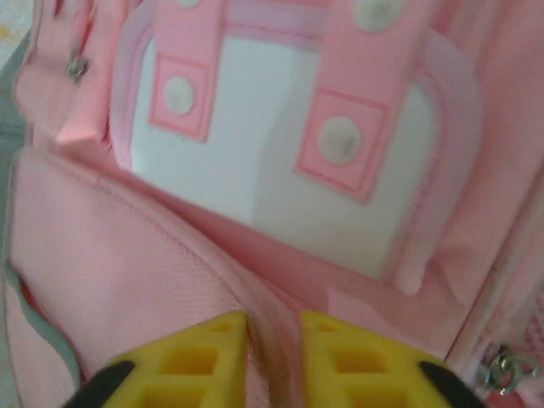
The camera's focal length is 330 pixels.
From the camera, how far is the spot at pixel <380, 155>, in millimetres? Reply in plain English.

It's 82 mm away.

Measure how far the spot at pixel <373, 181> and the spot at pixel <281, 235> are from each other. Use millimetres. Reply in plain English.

Straight line: 33 mm.

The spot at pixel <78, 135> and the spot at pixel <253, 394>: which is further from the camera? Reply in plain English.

That's the spot at pixel <78, 135>.

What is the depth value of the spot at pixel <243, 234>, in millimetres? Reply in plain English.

Depth: 110 mm.

